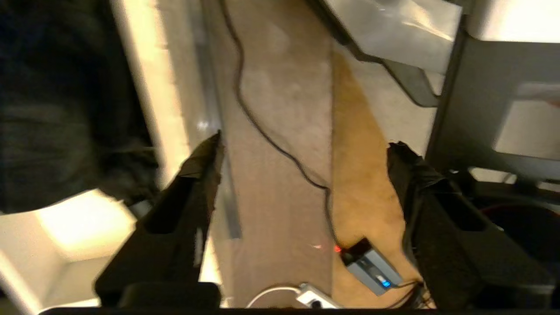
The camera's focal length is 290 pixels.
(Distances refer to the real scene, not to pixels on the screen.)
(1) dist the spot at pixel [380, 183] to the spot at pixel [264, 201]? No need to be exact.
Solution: ~30 centimetres
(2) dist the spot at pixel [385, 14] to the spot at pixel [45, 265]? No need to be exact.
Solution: ~49 centimetres
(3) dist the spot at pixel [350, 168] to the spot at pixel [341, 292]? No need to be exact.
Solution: ~47 centimetres
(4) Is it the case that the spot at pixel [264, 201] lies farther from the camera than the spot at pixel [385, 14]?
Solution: yes
